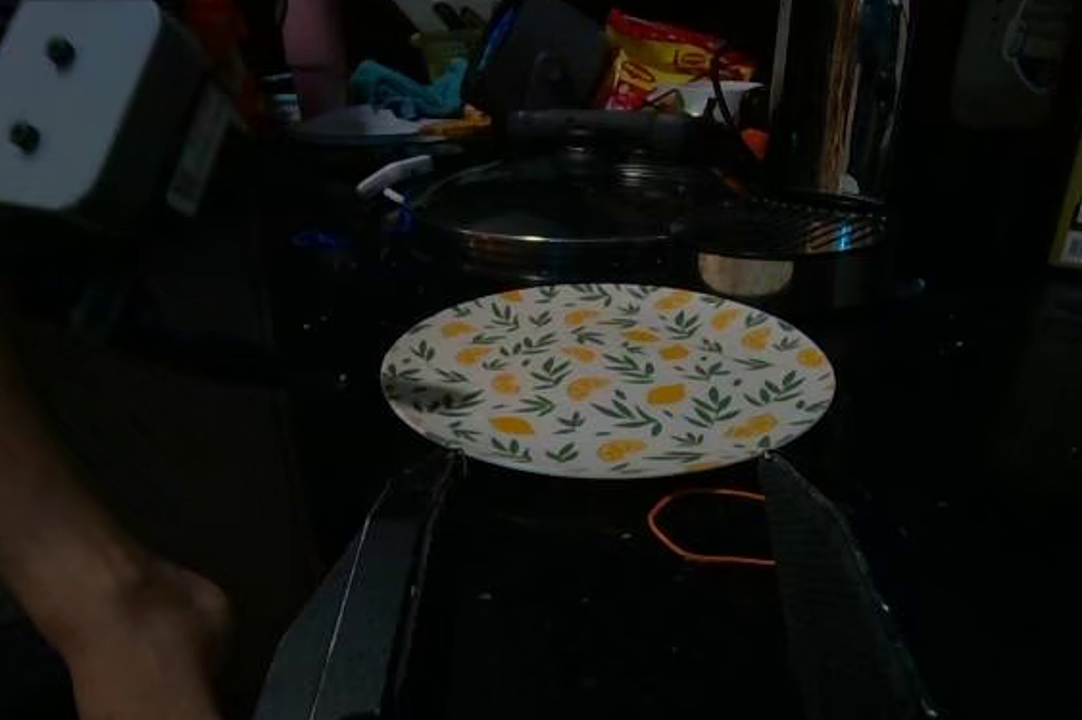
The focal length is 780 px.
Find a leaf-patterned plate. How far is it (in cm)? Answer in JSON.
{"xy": [598, 381], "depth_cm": 32.7}
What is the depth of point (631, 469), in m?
0.256
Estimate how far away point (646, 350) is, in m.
0.355
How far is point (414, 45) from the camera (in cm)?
107.8
